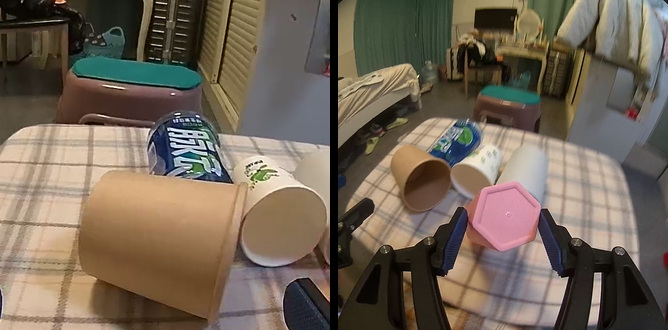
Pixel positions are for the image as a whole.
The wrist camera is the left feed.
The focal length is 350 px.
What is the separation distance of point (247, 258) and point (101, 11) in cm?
241.1

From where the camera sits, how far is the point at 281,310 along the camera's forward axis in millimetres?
224

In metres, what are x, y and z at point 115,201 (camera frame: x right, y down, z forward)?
(-0.028, 0.020, 0.195)

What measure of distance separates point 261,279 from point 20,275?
0.18m

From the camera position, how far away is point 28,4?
4.998 ft

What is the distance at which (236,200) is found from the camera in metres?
0.18

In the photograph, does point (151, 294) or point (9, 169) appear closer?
point (151, 294)

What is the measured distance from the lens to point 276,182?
247mm

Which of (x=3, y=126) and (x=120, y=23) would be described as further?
(x=120, y=23)

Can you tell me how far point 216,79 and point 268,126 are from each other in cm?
77.2

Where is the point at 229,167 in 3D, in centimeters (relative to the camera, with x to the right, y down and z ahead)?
(7.1, 0.3, 38.3)

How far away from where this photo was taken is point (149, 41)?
7.442ft

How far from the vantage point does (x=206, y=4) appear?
2264mm

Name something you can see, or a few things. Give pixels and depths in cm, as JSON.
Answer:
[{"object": "brown paper cup", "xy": [164, 240], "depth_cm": 17.9}]

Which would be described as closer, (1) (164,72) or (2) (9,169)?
(2) (9,169)

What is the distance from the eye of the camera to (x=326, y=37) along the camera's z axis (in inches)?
50.62

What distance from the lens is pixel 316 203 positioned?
0.787 feet

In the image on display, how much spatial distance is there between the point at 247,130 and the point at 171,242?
1228 mm
